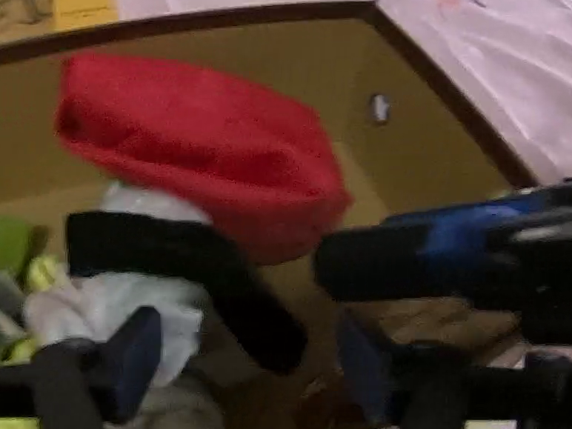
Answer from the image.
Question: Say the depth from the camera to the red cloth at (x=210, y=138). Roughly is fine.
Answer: Approximately 24 cm.

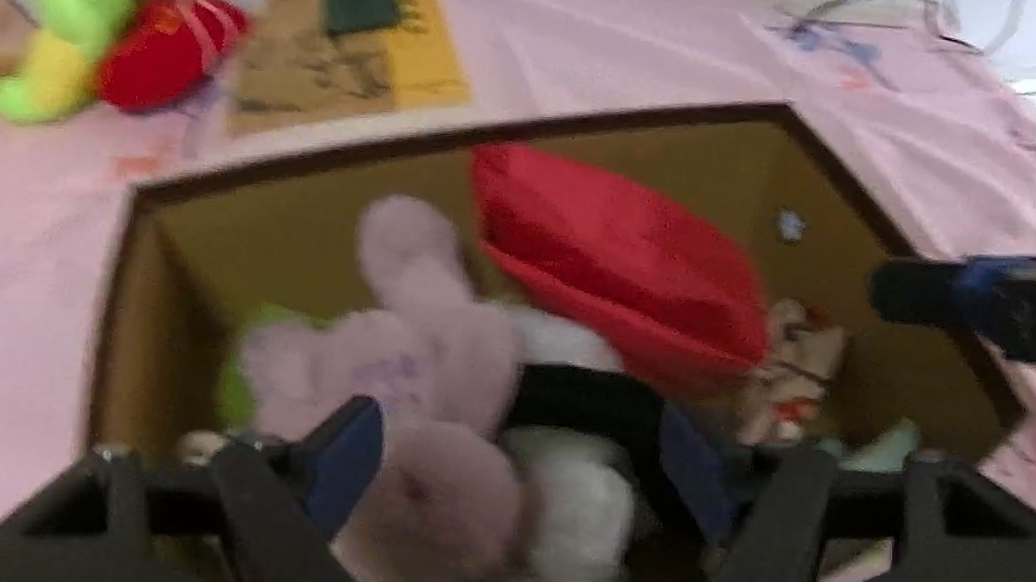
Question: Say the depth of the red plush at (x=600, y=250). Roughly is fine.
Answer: Approximately 27 cm.

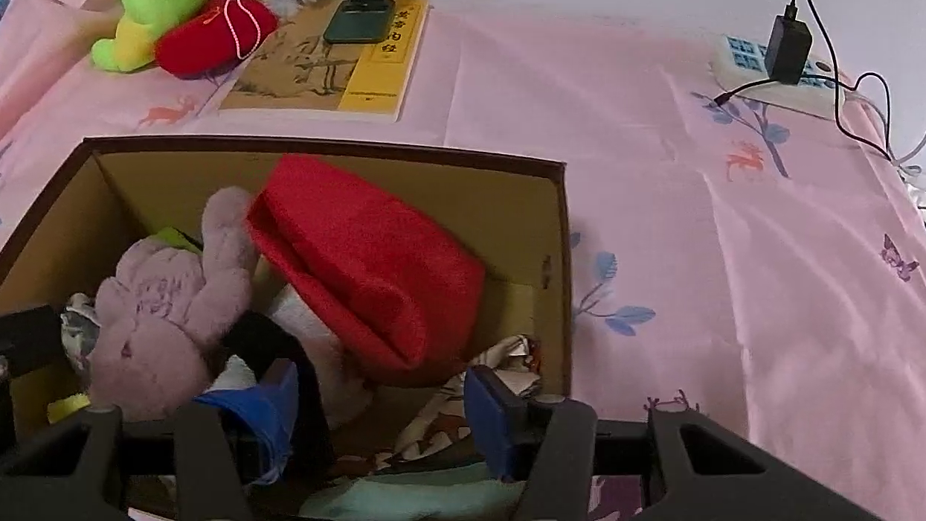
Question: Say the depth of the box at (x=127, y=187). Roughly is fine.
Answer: Approximately 37 cm.

